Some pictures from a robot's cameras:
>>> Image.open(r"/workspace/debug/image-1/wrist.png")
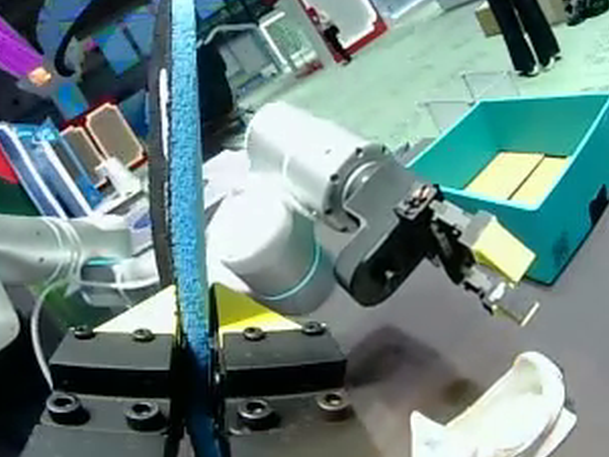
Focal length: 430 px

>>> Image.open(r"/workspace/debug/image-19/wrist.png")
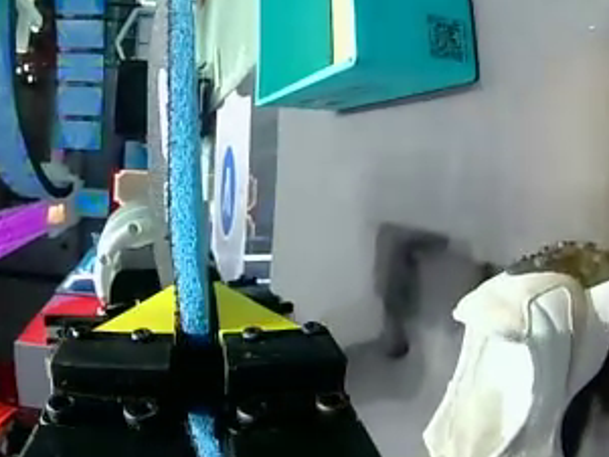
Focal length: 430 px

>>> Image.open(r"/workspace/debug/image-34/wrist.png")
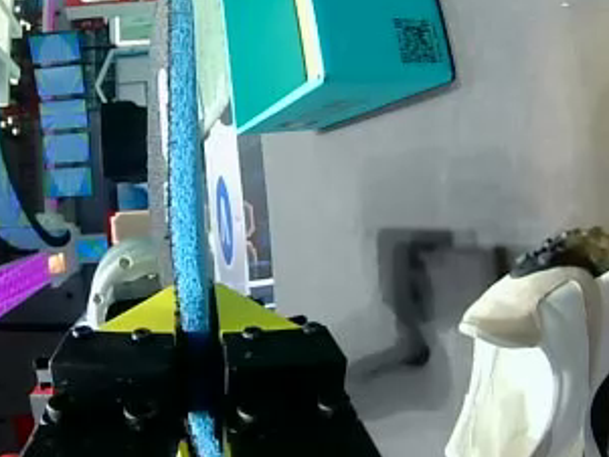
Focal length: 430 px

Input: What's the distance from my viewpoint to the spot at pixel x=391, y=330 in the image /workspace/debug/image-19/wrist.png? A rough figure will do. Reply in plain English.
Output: I'd estimate 0.6 m.
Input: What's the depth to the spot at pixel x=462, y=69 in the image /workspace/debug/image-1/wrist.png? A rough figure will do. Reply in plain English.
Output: The depth is 4.1 m.
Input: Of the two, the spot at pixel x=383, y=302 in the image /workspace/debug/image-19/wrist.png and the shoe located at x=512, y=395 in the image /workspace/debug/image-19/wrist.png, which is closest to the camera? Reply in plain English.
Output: Closer: the shoe located at x=512, y=395 in the image /workspace/debug/image-19/wrist.png
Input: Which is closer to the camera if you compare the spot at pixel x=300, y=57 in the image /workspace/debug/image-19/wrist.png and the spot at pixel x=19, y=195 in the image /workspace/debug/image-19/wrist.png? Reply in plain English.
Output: The nearer one is the spot at pixel x=300, y=57 in the image /workspace/debug/image-19/wrist.png.
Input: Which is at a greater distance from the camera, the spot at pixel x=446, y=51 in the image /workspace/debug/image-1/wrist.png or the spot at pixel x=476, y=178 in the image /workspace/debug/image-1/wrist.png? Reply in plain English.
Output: It's the spot at pixel x=446, y=51 in the image /workspace/debug/image-1/wrist.png.
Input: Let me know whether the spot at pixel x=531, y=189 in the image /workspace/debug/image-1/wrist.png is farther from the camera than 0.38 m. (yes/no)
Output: yes
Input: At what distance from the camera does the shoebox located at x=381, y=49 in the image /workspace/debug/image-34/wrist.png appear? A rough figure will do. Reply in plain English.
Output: The shoebox located at x=381, y=49 in the image /workspace/debug/image-34/wrist.png sits about 0.3 m away.
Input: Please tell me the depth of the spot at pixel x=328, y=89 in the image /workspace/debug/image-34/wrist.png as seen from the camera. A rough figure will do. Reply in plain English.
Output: Approximately 0.4 m.
